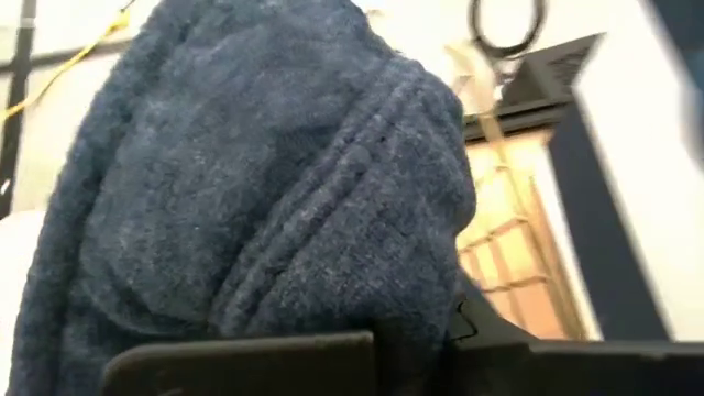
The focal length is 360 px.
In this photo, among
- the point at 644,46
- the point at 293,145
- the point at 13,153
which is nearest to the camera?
the point at 293,145

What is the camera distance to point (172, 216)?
70 millimetres

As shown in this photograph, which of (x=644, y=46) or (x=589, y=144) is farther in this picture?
(x=589, y=144)

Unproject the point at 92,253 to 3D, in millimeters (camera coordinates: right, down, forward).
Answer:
(-58, 12, 78)

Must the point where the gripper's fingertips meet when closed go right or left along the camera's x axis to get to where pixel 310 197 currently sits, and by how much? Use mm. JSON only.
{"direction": "left", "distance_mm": 18}

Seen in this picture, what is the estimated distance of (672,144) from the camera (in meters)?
0.15

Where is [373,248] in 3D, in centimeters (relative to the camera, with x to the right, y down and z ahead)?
(0.3, 0.8, 6.0)

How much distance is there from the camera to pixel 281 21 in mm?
77

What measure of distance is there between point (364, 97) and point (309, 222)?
0.03 metres

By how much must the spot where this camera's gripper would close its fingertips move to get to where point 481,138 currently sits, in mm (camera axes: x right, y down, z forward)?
(106, -77, 217)

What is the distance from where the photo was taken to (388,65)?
0.242 ft

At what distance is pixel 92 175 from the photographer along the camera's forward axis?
0.257 feet

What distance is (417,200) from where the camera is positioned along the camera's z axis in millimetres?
65

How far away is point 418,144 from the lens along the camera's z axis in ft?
0.22

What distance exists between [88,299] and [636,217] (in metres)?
0.23

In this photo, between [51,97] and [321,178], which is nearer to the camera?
[321,178]

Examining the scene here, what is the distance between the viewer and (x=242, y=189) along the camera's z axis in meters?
0.07

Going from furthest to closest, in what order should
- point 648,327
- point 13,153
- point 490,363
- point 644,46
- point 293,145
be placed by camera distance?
point 13,153
point 648,327
point 644,46
point 293,145
point 490,363

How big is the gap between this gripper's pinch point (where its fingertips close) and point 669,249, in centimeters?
14.5

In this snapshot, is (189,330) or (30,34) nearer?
(189,330)

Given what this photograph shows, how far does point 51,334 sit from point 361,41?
0.10m

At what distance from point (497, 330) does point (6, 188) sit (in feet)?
5.55

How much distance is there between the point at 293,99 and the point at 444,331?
0.05m

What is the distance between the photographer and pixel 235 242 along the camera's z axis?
6.7 cm

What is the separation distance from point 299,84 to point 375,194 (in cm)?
2.8

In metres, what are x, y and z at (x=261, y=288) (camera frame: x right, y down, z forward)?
(-0.016, 0.015, 0.063)

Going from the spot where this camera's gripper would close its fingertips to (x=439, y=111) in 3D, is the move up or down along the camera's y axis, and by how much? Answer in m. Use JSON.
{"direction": "up", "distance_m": 0.037}
